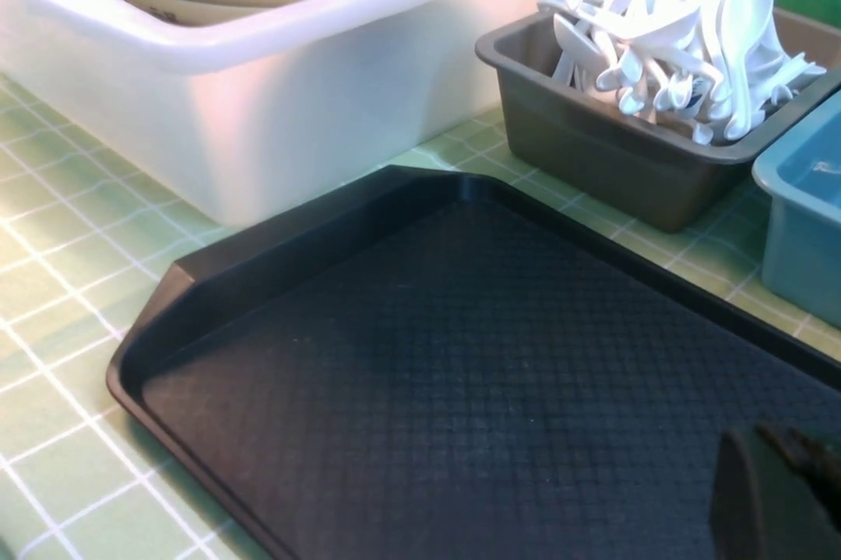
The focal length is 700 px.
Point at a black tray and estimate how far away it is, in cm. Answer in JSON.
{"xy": [467, 349], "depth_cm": 41.7}
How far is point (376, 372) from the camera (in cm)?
39.8
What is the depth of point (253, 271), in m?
0.418
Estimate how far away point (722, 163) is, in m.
0.450
